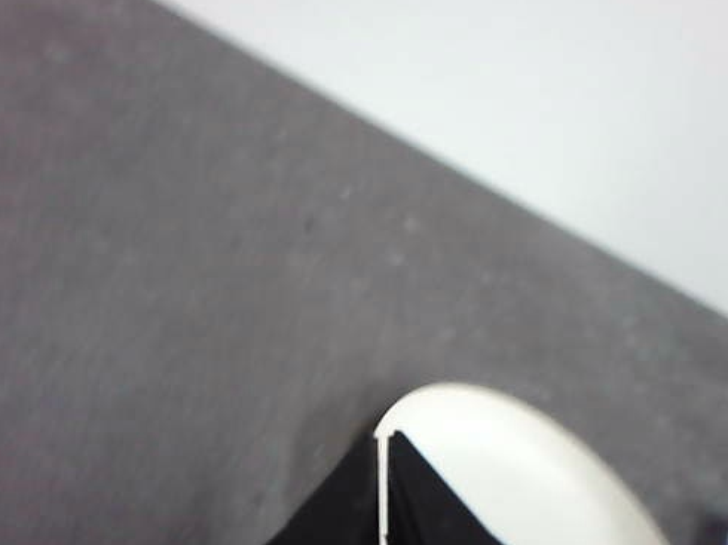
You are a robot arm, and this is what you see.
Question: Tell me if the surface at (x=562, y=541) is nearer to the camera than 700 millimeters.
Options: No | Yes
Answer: Yes

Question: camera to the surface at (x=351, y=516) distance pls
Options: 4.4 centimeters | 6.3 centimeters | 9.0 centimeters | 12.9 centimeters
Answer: 9.0 centimeters

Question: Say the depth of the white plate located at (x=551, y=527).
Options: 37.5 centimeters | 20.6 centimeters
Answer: 37.5 centimeters

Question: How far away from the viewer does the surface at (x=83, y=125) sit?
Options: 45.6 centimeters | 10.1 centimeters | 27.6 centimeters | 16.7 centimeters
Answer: 45.6 centimeters

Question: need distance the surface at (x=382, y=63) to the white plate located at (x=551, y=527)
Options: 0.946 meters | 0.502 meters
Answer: 0.502 meters

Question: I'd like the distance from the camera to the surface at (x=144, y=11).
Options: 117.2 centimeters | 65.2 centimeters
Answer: 65.2 centimeters

